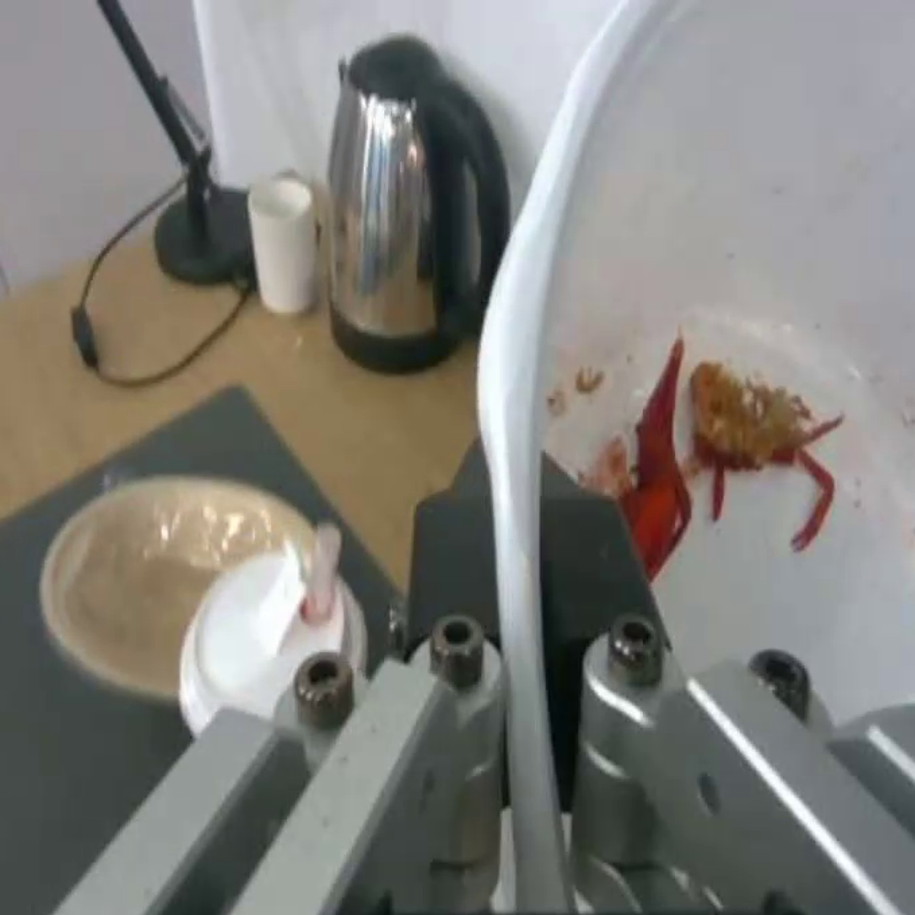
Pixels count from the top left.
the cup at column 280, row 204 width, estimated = 0.07 m
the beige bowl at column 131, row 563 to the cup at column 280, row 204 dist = 0.34 m
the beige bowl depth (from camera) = 0.51 m
